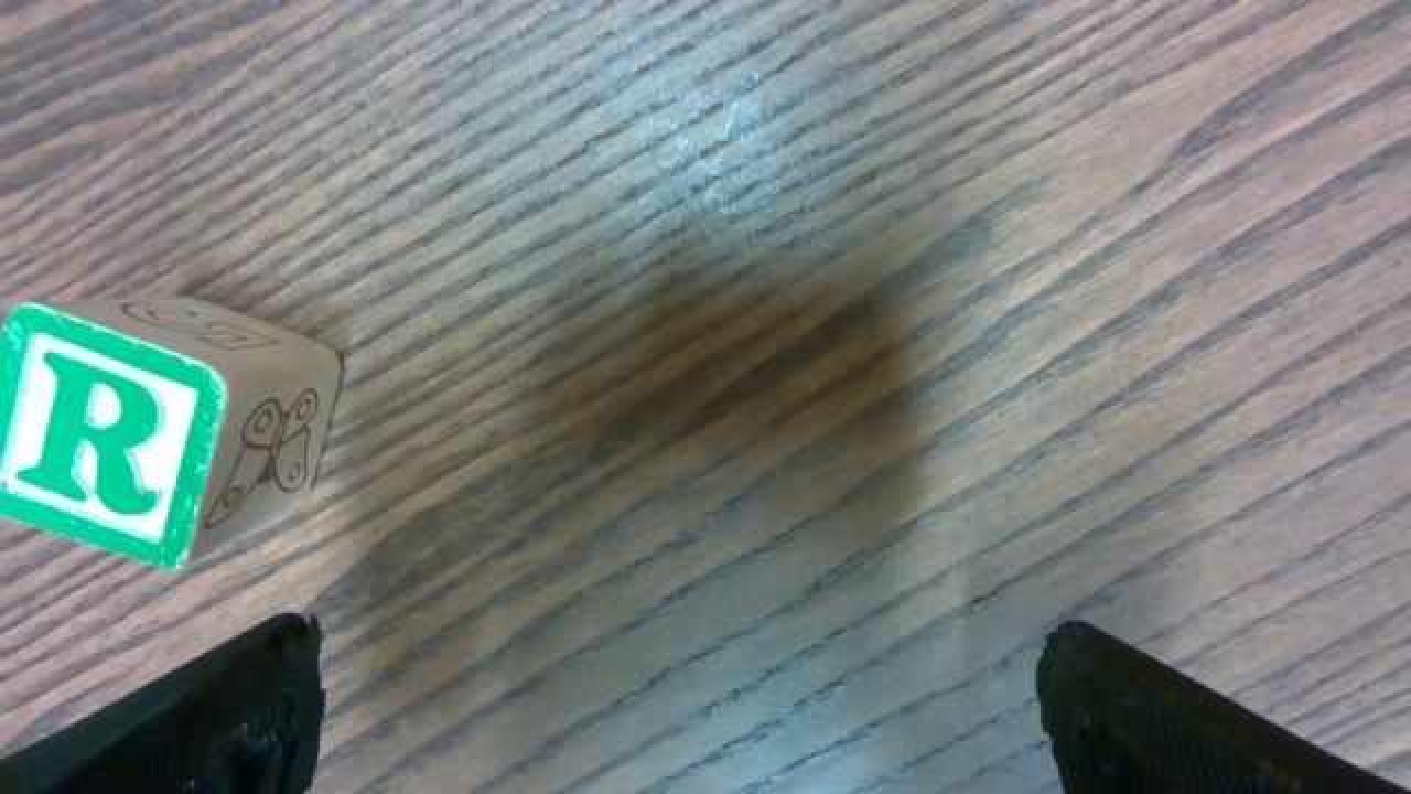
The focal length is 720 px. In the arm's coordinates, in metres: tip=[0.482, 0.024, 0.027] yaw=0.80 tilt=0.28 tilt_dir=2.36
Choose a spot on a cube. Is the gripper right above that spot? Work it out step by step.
Cube: at (168, 395)
Where the gripper would land: (698, 567)
Gap right in the picture ≈ -0.070 m
Gap up in the picture ≈ 0.034 m
Picture right, in the arm's axes = (cos(yaw), sin(yaw)) = (cos(0.80), sin(0.80)) = (0.697, 0.717)
Picture up, in the arm's axes = (-sin(yaw), cos(yaw)) = (-0.717, 0.697)
Move = gap right × picture right + gap up × picture up = -0.070 × (0.697, 0.717) + 0.034 × (-0.717, 0.697) = (-0.073, -0.026) m
Target = tip + move = (0.482, 0.024) + (-0.073, -0.026) = (0.409, -0.002) m
Length of the move = √((-0.073)² + (-0.026)²) = 0.077 m
Lined up (within 0.02 m)? 0.077 ≥ 0.02, so no
